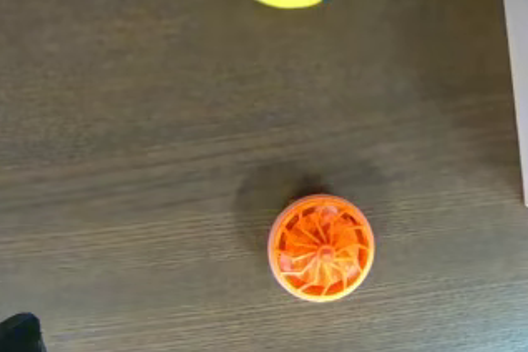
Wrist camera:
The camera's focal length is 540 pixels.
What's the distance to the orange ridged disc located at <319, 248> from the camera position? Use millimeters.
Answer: About 258 millimeters.
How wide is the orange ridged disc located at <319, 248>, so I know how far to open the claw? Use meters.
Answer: About 0.051 meters.
